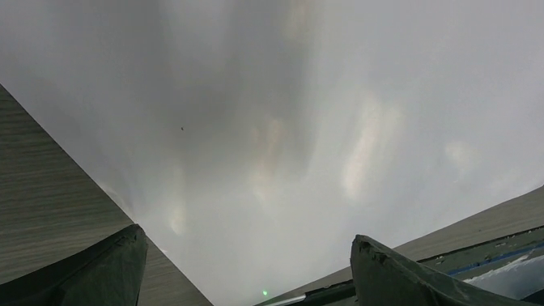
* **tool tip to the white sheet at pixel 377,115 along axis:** 4.7cm
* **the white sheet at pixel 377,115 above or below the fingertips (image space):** above
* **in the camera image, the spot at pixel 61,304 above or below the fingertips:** below
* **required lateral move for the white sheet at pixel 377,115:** right
